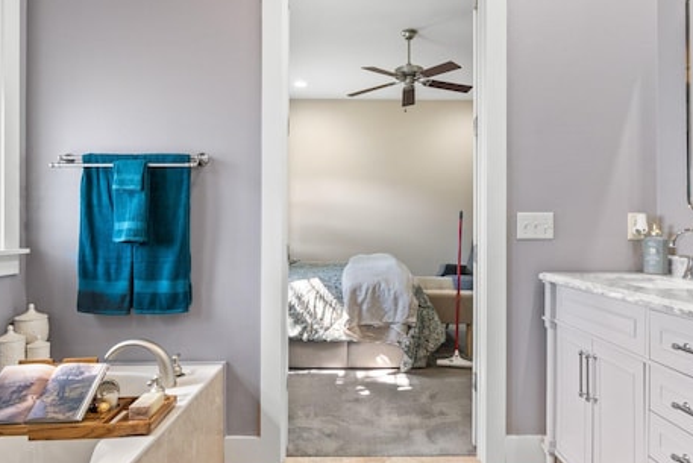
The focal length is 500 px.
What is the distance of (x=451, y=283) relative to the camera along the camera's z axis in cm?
435

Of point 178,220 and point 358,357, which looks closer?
point 178,220

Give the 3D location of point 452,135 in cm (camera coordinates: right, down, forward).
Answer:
(145, -129, 674)

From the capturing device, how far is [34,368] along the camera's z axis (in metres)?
1.67

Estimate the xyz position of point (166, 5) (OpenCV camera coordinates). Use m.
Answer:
(-0.79, -0.99, 2.24)

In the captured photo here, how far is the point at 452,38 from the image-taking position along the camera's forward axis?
15.1 ft

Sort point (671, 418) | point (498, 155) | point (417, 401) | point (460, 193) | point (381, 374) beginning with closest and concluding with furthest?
point (671, 418) < point (498, 155) < point (417, 401) < point (381, 374) < point (460, 193)

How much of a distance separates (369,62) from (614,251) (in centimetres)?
377

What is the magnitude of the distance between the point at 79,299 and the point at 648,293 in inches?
86.9

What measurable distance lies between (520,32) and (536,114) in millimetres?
369

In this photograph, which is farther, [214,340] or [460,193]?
[460,193]

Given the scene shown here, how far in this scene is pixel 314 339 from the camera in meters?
3.65

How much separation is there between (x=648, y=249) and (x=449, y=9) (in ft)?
8.80

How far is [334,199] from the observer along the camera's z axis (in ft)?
22.3

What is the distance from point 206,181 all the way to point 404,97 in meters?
3.00

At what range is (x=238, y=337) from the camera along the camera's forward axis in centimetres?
222

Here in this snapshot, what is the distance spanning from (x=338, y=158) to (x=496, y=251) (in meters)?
4.82

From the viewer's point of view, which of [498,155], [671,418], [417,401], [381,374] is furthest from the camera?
[381,374]

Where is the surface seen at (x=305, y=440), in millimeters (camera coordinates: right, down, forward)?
(-202, 1043, 2460)

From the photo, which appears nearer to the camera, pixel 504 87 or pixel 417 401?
pixel 504 87

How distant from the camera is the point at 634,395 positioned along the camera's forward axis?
1.49 metres

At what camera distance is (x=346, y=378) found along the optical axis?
11.5 ft

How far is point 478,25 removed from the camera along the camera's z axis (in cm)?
226
